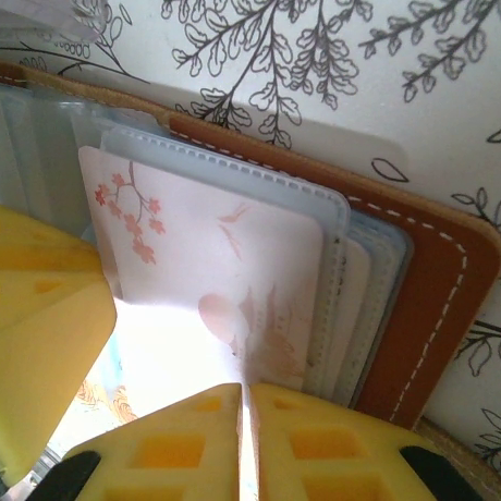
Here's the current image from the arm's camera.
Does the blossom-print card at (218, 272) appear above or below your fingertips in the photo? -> The blossom-print card at (218, 272) appears above the fingertips in the photo.
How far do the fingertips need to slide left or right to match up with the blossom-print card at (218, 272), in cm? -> 0.6 centimeters to the left.
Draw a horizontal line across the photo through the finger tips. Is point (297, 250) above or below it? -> Point (297, 250) appears above the finger tips in the photo.
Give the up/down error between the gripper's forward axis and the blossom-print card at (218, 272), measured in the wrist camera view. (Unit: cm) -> It's 3.1 centimeters up.
